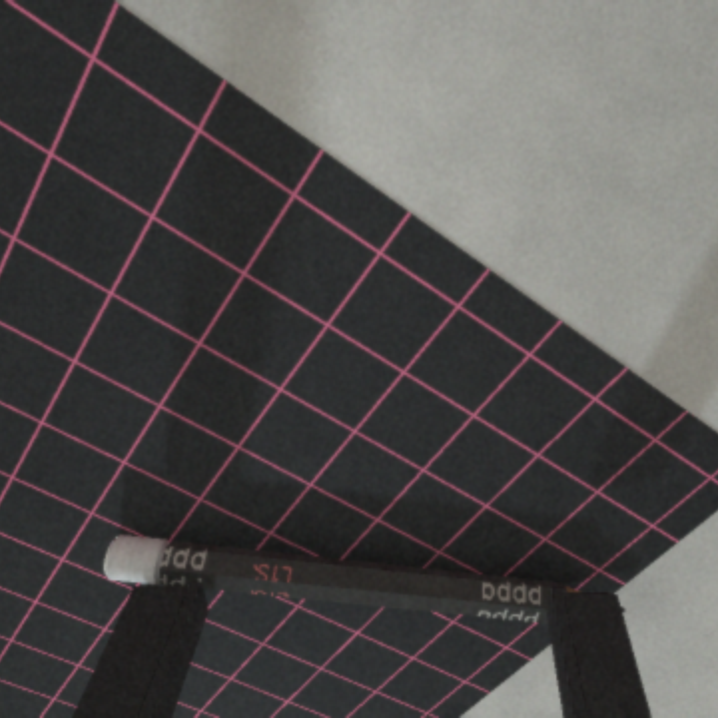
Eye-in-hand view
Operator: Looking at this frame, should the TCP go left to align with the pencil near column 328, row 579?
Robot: Yes.
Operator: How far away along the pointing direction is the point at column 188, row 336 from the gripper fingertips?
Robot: Roughly 13 mm.
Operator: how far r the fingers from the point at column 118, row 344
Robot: Roughly 72 mm.
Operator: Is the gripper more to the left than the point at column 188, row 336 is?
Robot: No.
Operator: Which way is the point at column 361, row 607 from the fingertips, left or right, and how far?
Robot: 5 mm to the left.
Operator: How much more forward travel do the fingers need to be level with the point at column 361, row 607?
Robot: Roughly 9 mm.
